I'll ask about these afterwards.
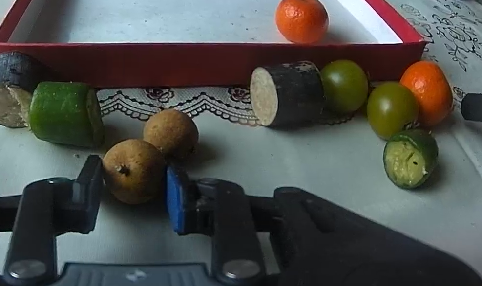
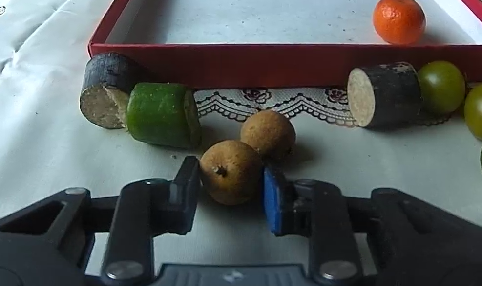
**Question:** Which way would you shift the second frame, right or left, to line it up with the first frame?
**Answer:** Left

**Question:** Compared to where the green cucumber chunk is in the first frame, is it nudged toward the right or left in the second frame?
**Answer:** Right

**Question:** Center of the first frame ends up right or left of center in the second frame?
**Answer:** Right

